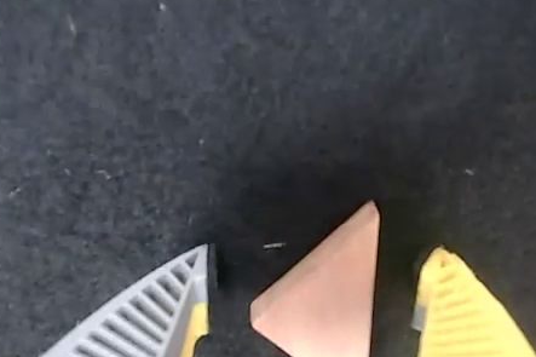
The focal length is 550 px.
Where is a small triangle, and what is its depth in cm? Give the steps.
Location: (324, 306)
Opposite edges: (258, 296), (372, 305)
Size in pixels = √((372 − 258)² + (305 − 296)²) = 114 px
Real size ≈ 2.6 cm
Depth = focal length × real size ÷ size in pixels = 550 × 2.6 ÷ 114 = 12.5 cm
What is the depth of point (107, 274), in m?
0.125
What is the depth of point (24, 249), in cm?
12.3
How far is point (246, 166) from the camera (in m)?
0.113
